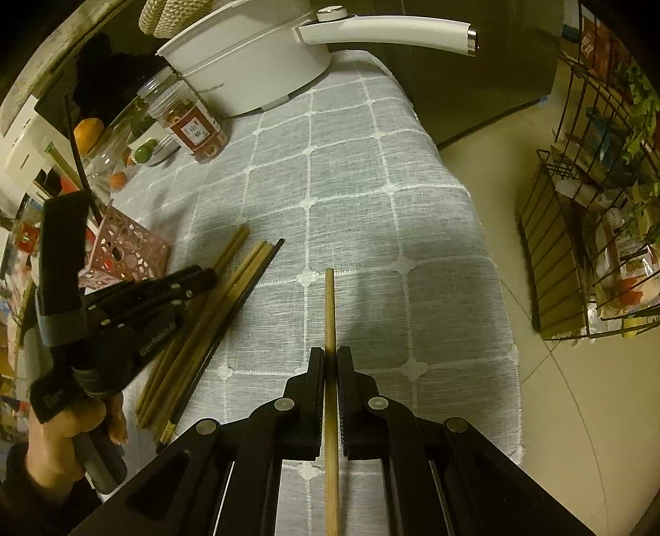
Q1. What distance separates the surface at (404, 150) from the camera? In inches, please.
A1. 7.7 in.

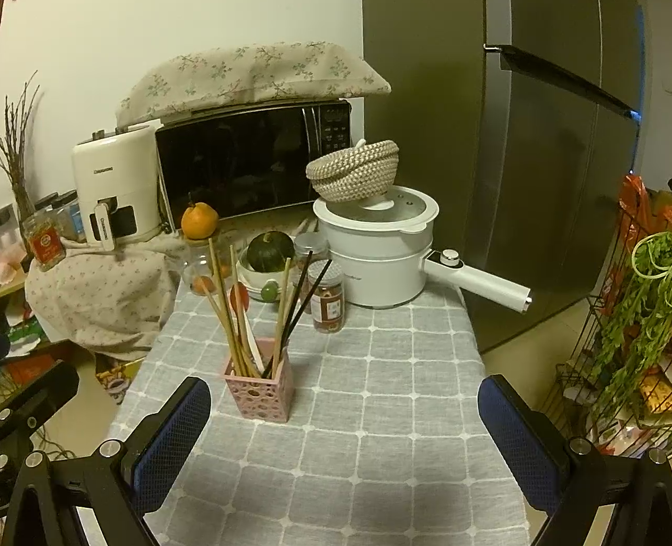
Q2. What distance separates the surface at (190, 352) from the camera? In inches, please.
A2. 20.4 in.

